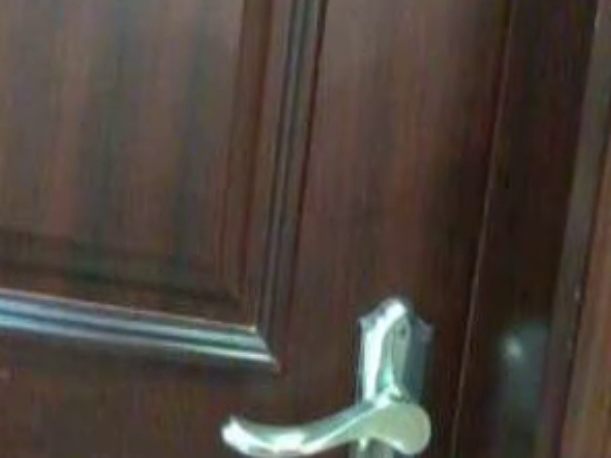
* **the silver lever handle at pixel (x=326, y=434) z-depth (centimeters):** 36.6
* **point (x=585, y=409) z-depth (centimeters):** 31.7
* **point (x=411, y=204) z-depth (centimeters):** 41.2
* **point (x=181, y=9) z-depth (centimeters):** 38.8
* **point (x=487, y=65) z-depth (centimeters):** 41.4
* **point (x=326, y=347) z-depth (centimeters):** 41.0
